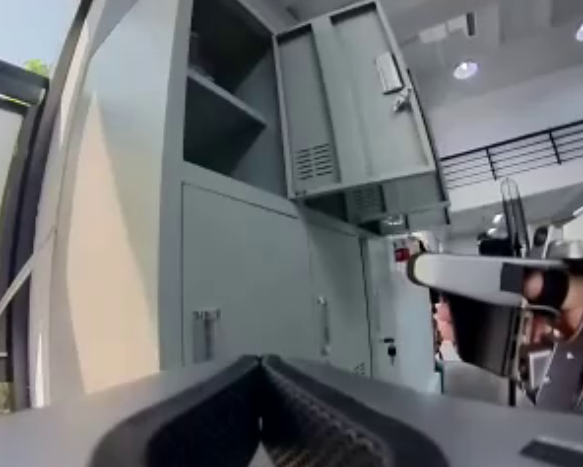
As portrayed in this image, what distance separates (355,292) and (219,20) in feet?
2.34

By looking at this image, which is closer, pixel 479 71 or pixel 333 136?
pixel 333 136

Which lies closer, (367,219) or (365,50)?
(365,50)

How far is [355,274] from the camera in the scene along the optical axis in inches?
29.61

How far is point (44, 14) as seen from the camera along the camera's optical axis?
0.76 metres

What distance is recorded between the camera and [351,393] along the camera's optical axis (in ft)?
0.28

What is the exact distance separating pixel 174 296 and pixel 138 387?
0.755 ft

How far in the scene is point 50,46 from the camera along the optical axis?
792 millimetres

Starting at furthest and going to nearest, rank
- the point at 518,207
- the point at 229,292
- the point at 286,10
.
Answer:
1. the point at 286,10
2. the point at 518,207
3. the point at 229,292

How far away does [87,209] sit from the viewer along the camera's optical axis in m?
0.42

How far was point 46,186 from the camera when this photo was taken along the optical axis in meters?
0.65

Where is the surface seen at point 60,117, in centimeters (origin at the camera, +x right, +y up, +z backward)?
(-68.2, 34.3, -68.7)

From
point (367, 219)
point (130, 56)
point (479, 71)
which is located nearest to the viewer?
point (130, 56)

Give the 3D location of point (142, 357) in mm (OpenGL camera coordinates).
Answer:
(-154, -135, -281)

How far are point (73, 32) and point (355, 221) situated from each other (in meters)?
1.20

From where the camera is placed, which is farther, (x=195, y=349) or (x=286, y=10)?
(x=286, y=10)

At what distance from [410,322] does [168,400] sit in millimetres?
1225

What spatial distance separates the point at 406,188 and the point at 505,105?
6.86 m

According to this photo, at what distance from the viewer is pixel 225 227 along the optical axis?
38.4 cm

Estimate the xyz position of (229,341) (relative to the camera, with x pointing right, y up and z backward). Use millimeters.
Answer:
(-74, -135, -353)

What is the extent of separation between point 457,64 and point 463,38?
67.4 centimetres

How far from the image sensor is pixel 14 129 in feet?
2.33

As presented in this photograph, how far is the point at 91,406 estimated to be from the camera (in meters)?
0.06
